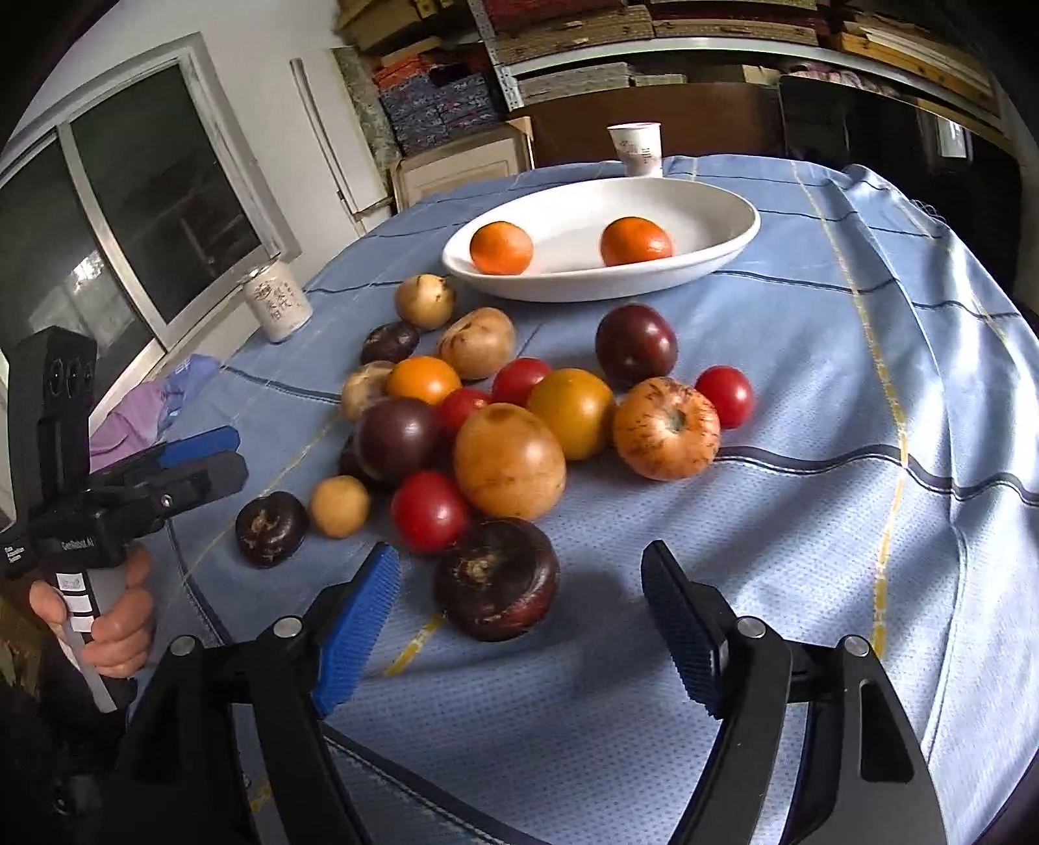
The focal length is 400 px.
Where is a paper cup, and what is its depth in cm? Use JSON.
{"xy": [636, 142], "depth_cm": 40.2}
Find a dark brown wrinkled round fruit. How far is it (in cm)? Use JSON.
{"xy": [495, 585], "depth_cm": 11.7}
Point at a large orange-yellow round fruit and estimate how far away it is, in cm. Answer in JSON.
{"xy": [571, 403], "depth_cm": 15.0}
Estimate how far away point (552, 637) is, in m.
0.12
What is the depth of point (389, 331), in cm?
26.5
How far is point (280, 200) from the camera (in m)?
1.07
